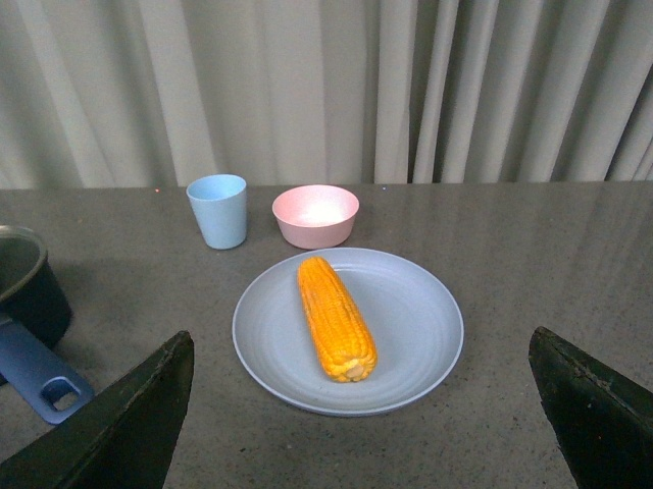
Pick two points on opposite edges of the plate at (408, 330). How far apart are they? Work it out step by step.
Physical size ≈ 22.1 cm
Opposite edges: (232, 332), (463, 332)
Size in the image = 463 - 232 = 231 px
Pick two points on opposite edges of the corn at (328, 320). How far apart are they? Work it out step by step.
Physical size ≈ 4.9 cm
Opposite edges: (310, 327), (359, 311)
Size in the image = √((359 - 310)² + (327 - 311)²) = 52 px
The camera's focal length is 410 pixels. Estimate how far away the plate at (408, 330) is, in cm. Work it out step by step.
Depth = focal length × physical size / size in the image = 410 × 22.1 / 231 = 39.2 cm
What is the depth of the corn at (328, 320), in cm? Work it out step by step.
Depth = focal length × physical size / size in the image = 410 × 4.9 / 52 = 38.6 cm
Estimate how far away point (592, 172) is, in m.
0.71
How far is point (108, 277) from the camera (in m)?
0.51
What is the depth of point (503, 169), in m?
0.74
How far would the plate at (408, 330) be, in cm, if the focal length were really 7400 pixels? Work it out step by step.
Depth = focal length × physical size / size in the image = 7400 × 22.1 / 231 = 708.0 cm
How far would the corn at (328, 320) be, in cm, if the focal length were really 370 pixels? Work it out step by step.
Depth = focal length × physical size / size in the image = 370 × 4.9 / 52 = 34.9 cm
